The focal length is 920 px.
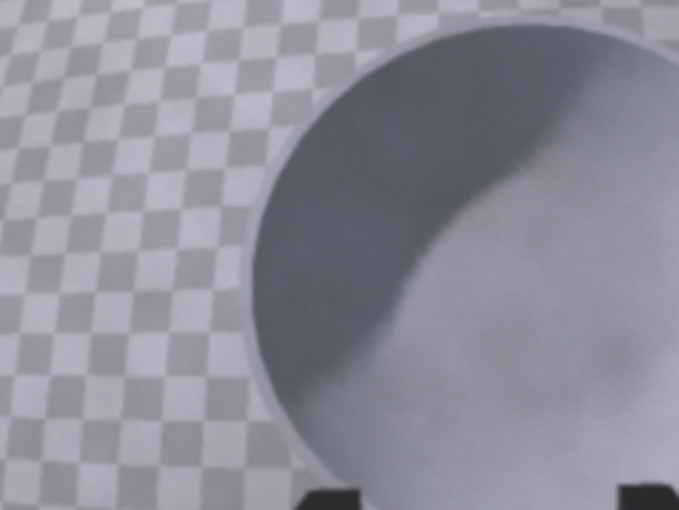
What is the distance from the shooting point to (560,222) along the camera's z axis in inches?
8.66

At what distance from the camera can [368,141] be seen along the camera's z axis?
0.223 meters

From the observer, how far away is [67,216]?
25.5 cm

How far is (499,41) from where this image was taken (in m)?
0.215

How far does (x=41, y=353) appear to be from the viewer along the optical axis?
0.242 meters

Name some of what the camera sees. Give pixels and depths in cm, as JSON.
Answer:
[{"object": "bowl", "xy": [528, 285], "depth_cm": 21.6}]

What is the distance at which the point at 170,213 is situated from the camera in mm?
248
